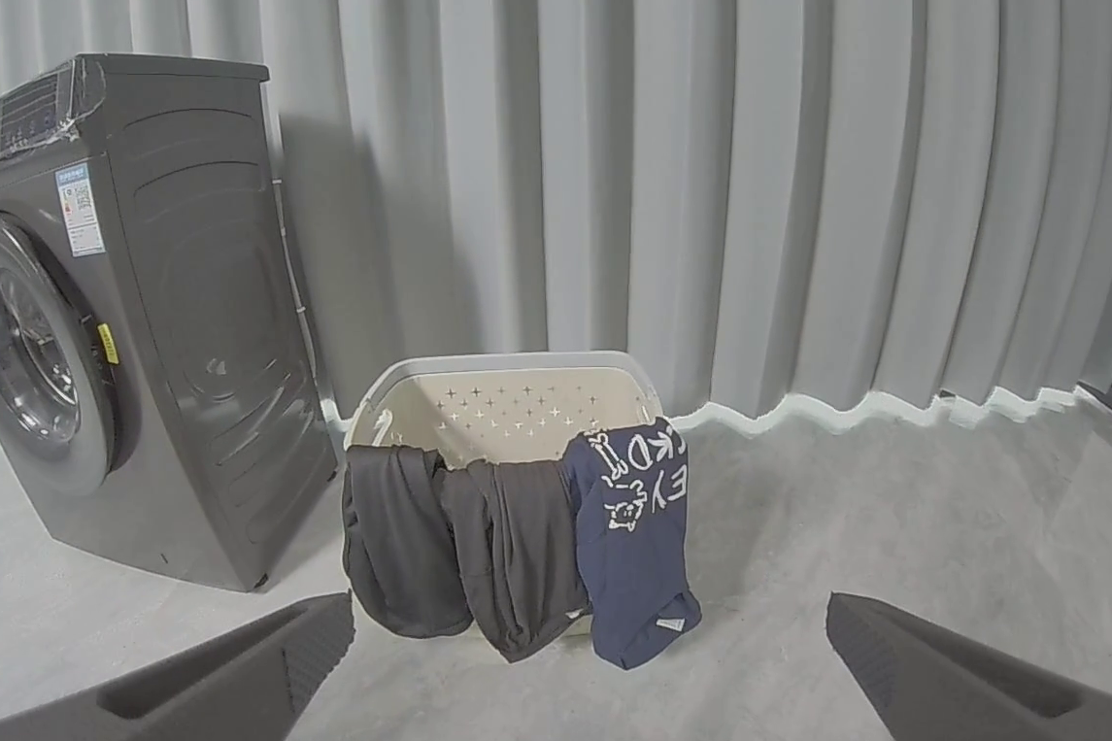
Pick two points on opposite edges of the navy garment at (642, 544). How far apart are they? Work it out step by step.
Physical size ≈ 12.5 cm
Endpoints: (577, 556), (685, 537)
Apparent size = √((685 − 577)² + (556 − 537)²) = 110 px
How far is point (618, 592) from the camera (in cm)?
52.7
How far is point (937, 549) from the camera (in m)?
0.773
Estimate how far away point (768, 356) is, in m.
1.112
